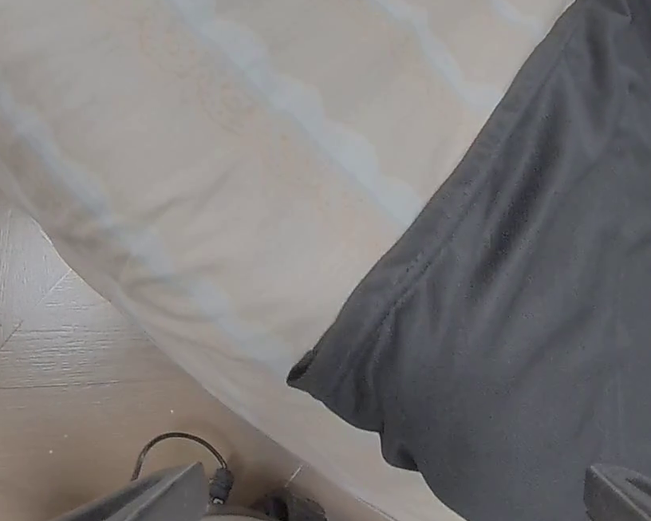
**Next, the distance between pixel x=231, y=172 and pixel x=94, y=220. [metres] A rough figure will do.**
Best guess: 0.05 metres.

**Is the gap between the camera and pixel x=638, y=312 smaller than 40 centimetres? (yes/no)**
yes

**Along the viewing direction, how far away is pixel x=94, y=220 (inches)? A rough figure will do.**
6 inches.

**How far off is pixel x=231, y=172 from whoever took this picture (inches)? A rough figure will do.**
About 5 inches from the camera.

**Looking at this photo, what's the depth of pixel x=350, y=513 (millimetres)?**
Close to 579 millimetres.

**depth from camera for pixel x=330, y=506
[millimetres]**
I'd estimate 569 millimetres.

